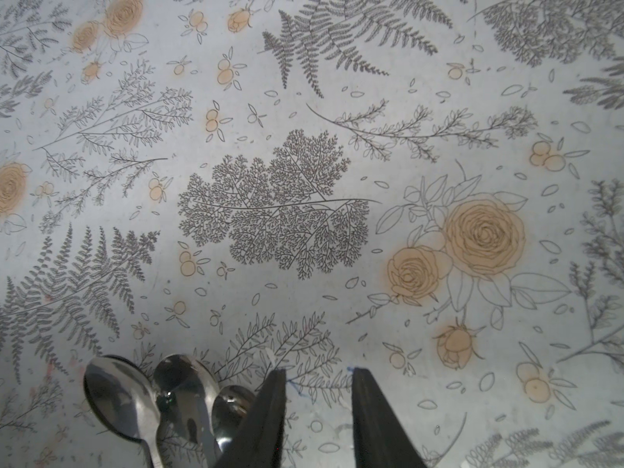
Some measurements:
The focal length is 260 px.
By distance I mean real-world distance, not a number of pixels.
Pixel [82, 325] is how far from pixel [490, 45]?
From pixel [490, 45] to pixel [82, 325] it is 0.313 metres.
depth from camera for pixel [171, 318]
Pixel [171, 318] sits 0.172 metres from the camera.
From the camera, how far is pixel [204, 137]?
Seen from the camera, pixel [204, 137] lies at a depth of 0.188 metres.
Which lies at a shorter distance from the camera: pixel [554, 93] or pixel [82, 325]?
When pixel [554, 93] and pixel [82, 325] are compared by distance to the camera, the closer is pixel [554, 93].
Camera-to-pixel [574, 63] range?
The z-distance from the camera to pixel [574, 63] is 0.139 metres.
Please tell me the depth of pixel [490, 45] as seen from the camera.
The z-distance from the camera to pixel [490, 45] is 0.151 metres.
Say the depth of pixel [206, 229].
The camera sees pixel [206, 229] at a depth of 0.176 metres.
